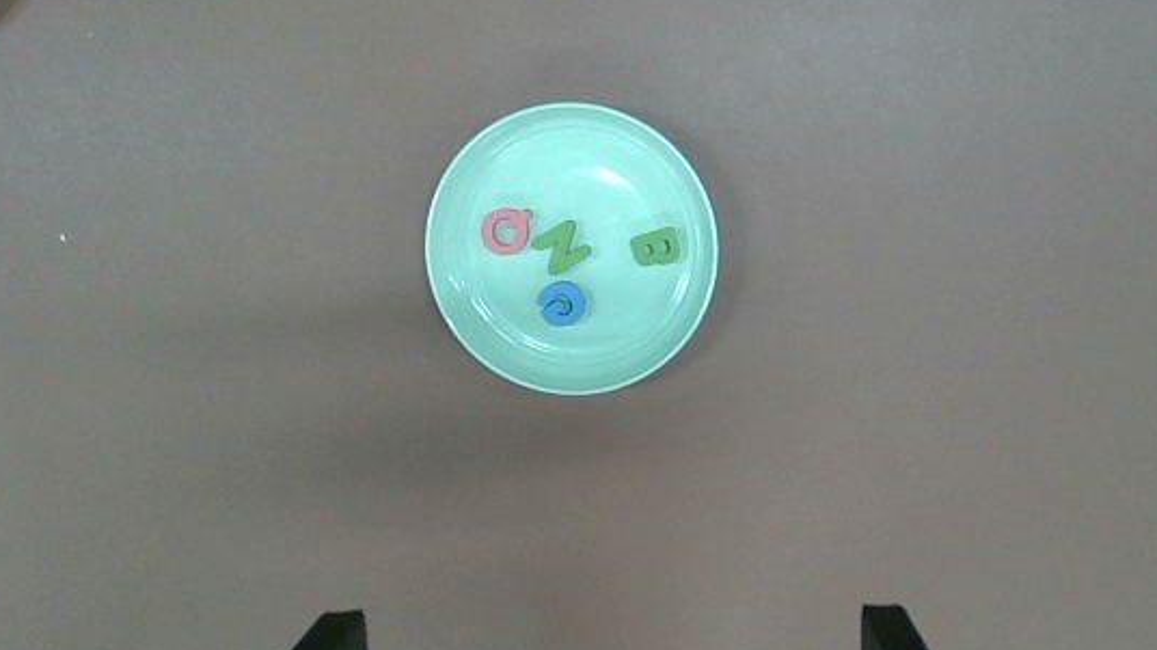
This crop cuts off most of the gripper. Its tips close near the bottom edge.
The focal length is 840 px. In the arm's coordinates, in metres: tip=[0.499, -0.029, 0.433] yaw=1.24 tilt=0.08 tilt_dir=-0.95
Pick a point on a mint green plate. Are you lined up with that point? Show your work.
Mint green plate: at (570, 234)
Going straight down, the gripper lands at: (676, 294)
Gap right in the picture: about -0.073 m
Gap up in the picture: about 0.043 m
Picture right, in the arm's axes = (cos(yaw), sin(yaw)) = (cos(1.24), sin(1.24)) = (0.325, 0.946)
Picture up, in the arm's axes = (-sin(yaw), cos(yaw)) = (-0.946, 0.325)
Move = gap right * picture right + gap up * picture up = -0.073 * (0.325, 0.946) + 0.043 * (-0.946, 0.325) = (-0.064, -0.055) m
New position = tip + move = (0.499, -0.029) + (-0.064, -0.055) = (0.435, -0.084) m
Distance to move = sqrt((-0.064)^2 + (-0.055)^2) = 0.084 m
Lined up (within 0.02 m)? 0.084 >= 0.02, so no
